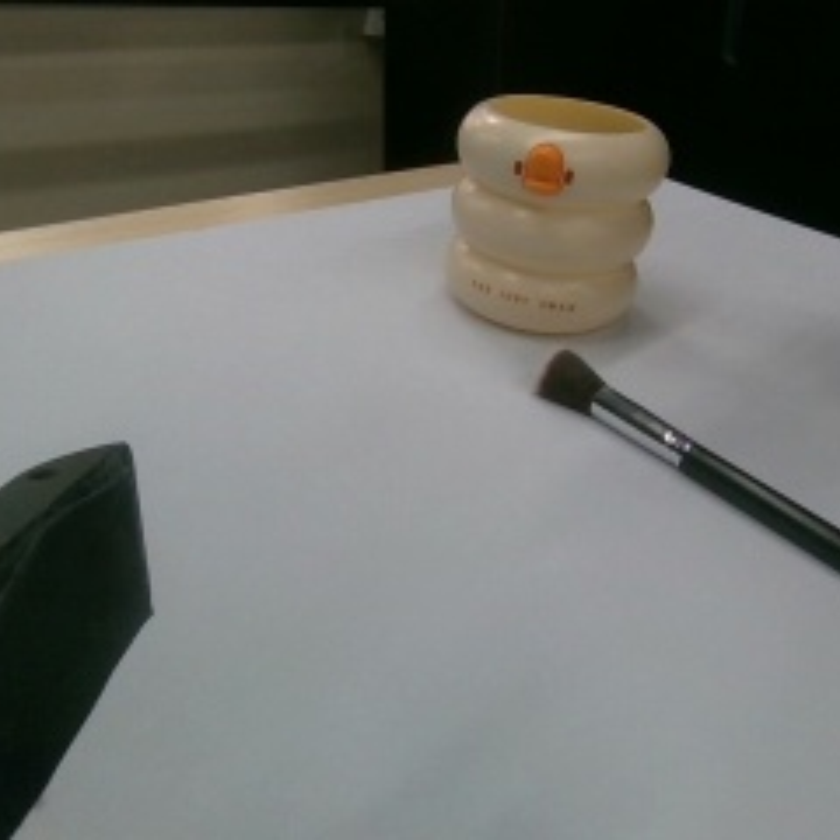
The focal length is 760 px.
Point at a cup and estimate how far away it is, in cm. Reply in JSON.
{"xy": [565, 159], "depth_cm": 33.0}
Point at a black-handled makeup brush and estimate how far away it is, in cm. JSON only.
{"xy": [572, 386], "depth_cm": 32.5}
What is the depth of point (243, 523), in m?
0.250
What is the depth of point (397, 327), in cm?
37.8
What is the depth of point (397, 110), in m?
1.483
